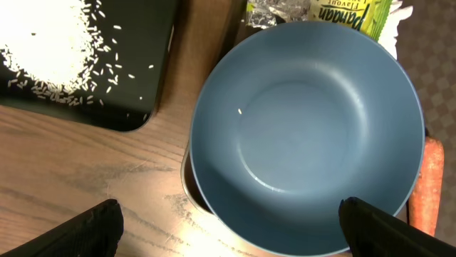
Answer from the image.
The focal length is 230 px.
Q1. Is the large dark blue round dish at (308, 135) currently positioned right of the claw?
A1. yep

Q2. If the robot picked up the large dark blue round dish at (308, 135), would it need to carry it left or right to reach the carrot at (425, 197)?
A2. right

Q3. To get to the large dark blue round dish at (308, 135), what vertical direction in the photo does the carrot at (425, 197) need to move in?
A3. up

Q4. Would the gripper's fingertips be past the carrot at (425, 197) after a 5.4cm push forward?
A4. nope

